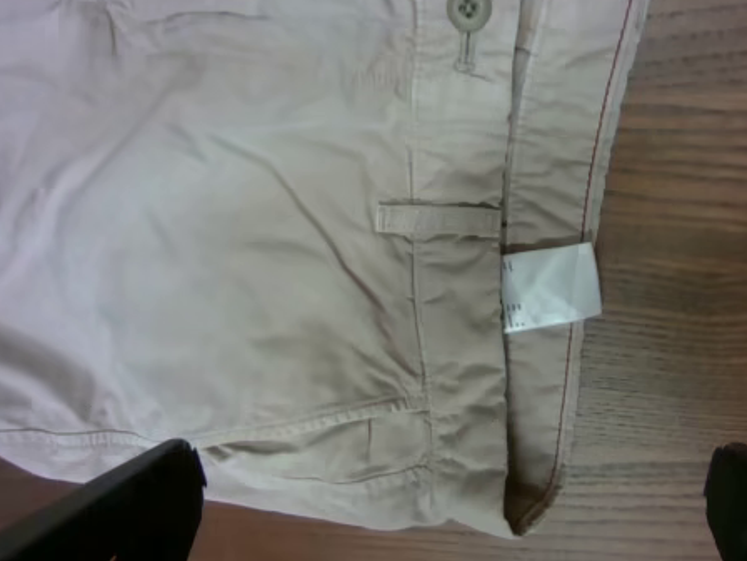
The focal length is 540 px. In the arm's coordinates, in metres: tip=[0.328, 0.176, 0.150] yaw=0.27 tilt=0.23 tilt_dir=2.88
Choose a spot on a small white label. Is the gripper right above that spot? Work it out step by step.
Small white label: at (549, 276)
Going straight down, the gripper lands at: (525, 244)
Gap right in the picture ≈ 0.012 m
Gap up in the picture ≈ -0.014 m
Picture right, in the arm's axes = (cos(yaw), sin(yaw)) = (cos(0.27), sin(0.27)) = (0.964, 0.267)
Picture up, in the arm's axes = (-sin(yaw), cos(yaw)) = (-0.267, 0.964)
Move = gap right × picture right + gap up × picture up = 0.012 × (0.964, 0.267) + (-0.014) × (-0.267, 0.964) = (0.015, -0.010) m
Goal = tip + move = (0.328, 0.176) + (0.015, -0.010) = (0.343, 0.166) m
Distance to move = √(0.015² + (-0.010)²) = 0.018 m
Lined up (within 0.02 m)? 0.018 < 0.02, so yes
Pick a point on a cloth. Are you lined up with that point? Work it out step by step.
Cloth: at (237, 184)
Going straight down, the gripper lands at: (525, 244)
Gap right in the picture ≈ -0.142 m
Gap up in the picture ≈ 0.022 m
Picture right, in the arm's axes = (cos(yaw), sin(yaw)) = (cos(0.27), sin(0.27)) = (0.964, 0.267)
Picture up, in the arm's axes = (-sin(yaw), cos(yaw)) = (-0.267, 0.964)
Move = gap right × picture right + gap up × picture up = -0.142 × (0.964, 0.267) + 0.022 × (-0.267, 0.964) = (-0.143, -0.017) m
Goal = tip + move = (0.328, 0.176) + (-0.143, -0.017) = (0.185, 0.159) m
Distance to move = √((-0.143)² + (-0.017)²) = 0.144 m
Lined up (within 0.02 m)? 0.144 ≥ 0.02, so no
